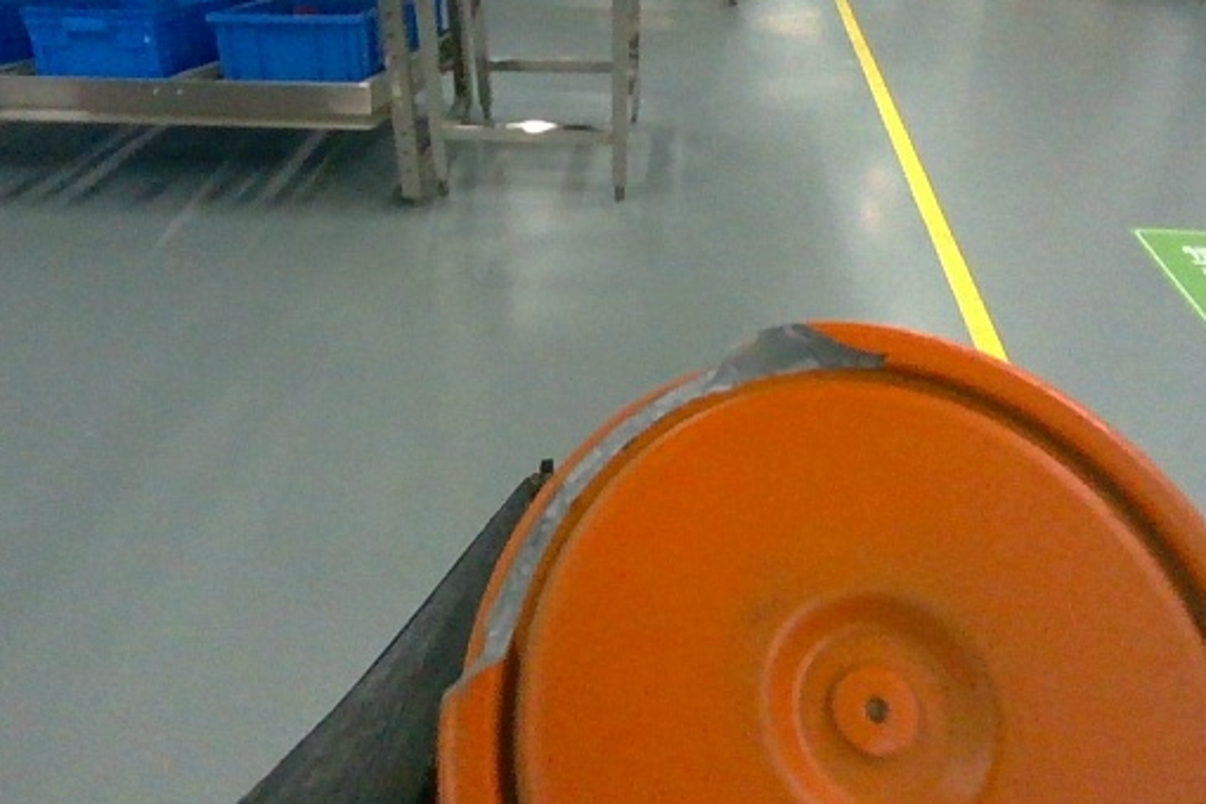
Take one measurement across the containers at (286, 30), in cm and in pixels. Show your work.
True size ~ 36.4 cm
Endpoints: (214, 30), (379, 30)
Size in pixels = 379 - 214 = 165 px
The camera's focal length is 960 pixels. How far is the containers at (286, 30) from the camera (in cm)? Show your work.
Distance = focal length * true size / size in pixels = 960 * 36.4 / 165 = 211.8 cm
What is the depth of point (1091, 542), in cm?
7.1
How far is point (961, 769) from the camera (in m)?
0.07
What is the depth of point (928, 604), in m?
0.07
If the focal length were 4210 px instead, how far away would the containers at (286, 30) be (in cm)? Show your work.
Distance = focal length * true size / size in pixels = 4210 * 36.4 / 165 = 928.8 cm
